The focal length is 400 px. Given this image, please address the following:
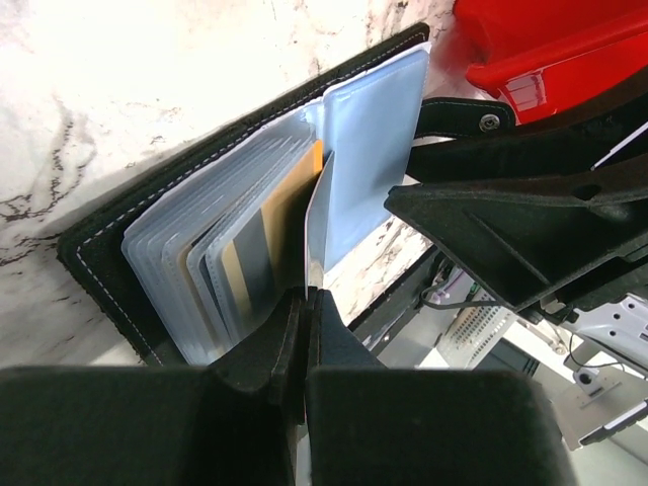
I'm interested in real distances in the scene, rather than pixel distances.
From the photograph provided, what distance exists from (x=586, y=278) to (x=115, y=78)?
191 mm

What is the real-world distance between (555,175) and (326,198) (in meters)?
0.09

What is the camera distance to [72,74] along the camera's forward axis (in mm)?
75

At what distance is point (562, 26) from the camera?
0.493ft

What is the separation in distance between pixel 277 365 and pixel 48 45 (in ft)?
0.24

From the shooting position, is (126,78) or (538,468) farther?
(126,78)

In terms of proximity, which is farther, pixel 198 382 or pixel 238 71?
pixel 238 71

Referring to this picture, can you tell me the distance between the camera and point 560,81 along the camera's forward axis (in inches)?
9.40

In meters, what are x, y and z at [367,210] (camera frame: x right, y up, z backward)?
(0.020, 0.019, -0.198)

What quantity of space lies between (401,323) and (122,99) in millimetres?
437

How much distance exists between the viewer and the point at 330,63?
0.13 meters

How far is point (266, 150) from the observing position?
0.378ft

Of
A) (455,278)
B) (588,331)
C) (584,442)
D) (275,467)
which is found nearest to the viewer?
(275,467)

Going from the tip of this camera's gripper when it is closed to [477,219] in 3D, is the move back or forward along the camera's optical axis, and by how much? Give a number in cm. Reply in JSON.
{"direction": "forward", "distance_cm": 2.6}

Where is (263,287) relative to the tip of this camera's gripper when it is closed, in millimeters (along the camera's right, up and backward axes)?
(-13, 6, 23)

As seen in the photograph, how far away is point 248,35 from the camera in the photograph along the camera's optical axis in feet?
0.33

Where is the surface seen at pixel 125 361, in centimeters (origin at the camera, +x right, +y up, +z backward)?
(-6.8, -3.8, -13.2)

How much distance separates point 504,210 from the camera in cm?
16.6

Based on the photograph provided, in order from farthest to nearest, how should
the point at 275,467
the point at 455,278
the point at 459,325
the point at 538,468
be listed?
the point at 459,325, the point at 455,278, the point at 275,467, the point at 538,468

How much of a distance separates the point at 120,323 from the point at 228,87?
7.0 centimetres

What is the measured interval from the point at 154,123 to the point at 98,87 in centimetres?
1.5

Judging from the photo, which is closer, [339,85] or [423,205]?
[339,85]

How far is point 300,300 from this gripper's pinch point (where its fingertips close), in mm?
23

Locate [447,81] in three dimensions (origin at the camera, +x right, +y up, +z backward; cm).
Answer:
(6.5, 9.0, -21.4)

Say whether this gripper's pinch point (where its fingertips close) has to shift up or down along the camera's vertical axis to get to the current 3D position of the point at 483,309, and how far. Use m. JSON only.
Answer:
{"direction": "down", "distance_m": 0.136}

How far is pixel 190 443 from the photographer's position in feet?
0.11

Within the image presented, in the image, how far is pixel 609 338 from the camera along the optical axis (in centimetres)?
41.2
